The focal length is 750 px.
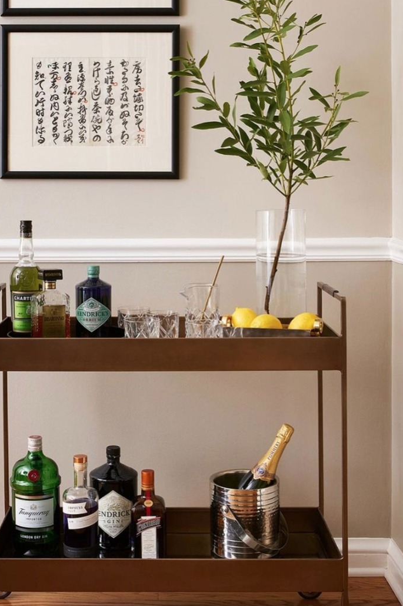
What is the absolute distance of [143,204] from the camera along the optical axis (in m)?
2.05

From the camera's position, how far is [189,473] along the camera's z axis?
2100 millimetres

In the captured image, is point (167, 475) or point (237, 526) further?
point (167, 475)

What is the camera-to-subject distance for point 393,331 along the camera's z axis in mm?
2073

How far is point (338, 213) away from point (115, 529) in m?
1.01

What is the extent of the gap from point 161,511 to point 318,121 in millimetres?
1069

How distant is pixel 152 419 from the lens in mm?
2088

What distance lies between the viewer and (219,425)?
209 centimetres

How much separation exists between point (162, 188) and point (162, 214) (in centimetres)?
7

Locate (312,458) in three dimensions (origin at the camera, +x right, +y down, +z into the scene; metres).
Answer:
(0.31, 0.44, 2.10)

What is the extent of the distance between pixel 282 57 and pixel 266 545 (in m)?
1.21

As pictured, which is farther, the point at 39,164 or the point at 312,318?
the point at 39,164

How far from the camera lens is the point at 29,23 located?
2.02 m

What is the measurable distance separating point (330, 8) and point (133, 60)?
0.54 meters

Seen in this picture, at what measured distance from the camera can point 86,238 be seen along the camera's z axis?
6.73 feet

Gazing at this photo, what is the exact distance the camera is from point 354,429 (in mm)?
2102

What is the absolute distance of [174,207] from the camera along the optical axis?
2.05 m

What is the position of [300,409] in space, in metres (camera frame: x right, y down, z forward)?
(0.28, 0.30, 2.09)

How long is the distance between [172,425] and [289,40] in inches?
42.7

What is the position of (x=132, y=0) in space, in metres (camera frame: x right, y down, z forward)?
(-0.18, -0.80, 2.00)

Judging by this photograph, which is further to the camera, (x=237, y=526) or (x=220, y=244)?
(x=220, y=244)
